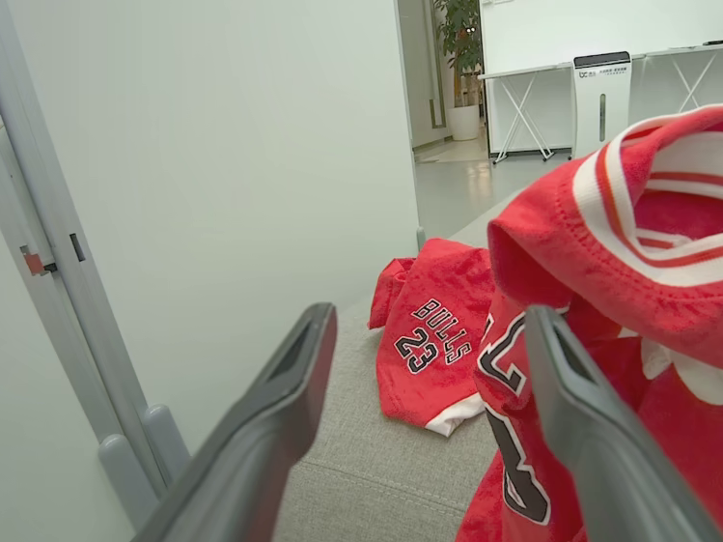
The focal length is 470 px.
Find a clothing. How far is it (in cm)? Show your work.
Position in the image: (435, 286)
Opposite edges: (420, 426), (437, 239)
Size in pixels = √((437 - 420)² + (426 - 239)²) = 188 px
True size ≈ 16.8 cm
Depth = focal length · true size / size in pixels = 470 · 16.8 / 188 = 42.0 cm
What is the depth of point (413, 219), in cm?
139.7
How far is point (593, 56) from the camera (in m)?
3.090
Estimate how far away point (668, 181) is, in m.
0.167
